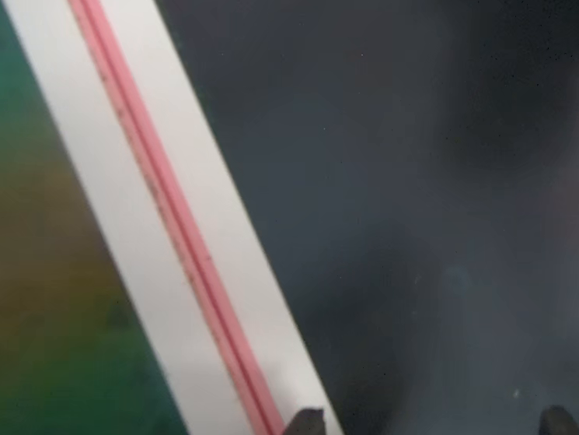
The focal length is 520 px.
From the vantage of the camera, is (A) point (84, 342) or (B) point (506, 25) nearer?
(A) point (84, 342)

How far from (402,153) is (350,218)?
0.065 ft

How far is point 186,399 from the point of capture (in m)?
0.10

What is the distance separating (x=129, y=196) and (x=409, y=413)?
0.07 m

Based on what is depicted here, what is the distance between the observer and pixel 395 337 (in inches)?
4.52

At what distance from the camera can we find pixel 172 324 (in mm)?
104

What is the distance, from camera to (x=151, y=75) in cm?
10.7

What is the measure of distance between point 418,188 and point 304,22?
1.74 inches

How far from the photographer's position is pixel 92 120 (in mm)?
104

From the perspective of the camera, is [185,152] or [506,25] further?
[506,25]

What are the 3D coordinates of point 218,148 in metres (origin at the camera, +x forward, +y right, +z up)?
(0.109, -0.012, 0.013)

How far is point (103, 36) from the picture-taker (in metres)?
0.11

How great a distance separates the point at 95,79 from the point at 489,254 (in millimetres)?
91

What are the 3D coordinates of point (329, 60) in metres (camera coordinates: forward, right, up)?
(0.118, 0.009, 0.033)

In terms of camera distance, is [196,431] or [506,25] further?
[506,25]

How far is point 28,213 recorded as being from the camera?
10.0 cm

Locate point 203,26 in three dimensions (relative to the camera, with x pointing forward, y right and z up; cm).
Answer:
(11.1, -1.6, 3.6)

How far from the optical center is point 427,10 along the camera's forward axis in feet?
0.42

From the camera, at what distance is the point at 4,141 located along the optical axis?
0.10 meters

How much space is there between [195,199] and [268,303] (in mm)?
23

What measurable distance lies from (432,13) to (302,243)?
0.214ft
